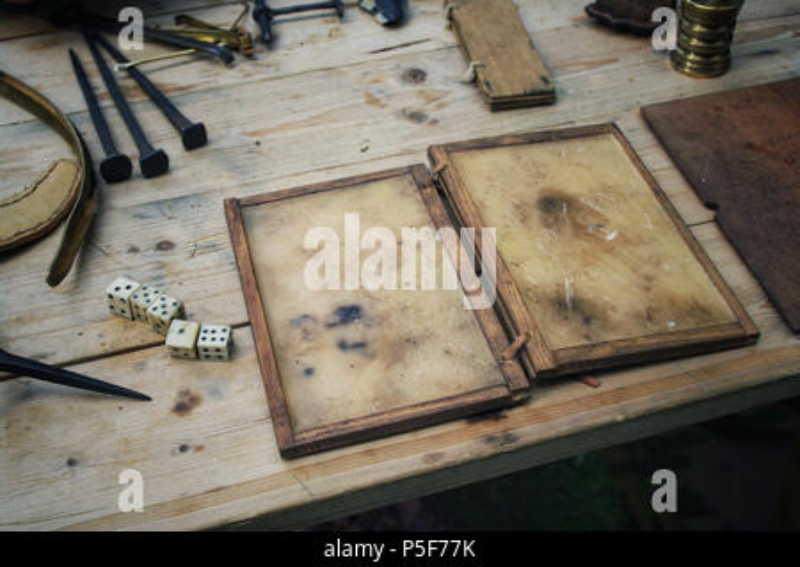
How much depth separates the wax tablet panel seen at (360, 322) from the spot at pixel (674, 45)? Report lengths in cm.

16.8 cm

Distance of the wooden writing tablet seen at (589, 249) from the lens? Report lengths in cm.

55.0 cm

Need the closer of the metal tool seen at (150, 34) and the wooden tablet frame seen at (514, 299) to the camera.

the wooden tablet frame

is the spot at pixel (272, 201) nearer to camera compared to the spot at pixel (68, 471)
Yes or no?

no

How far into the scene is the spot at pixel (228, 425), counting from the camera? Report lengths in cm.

49.5 cm

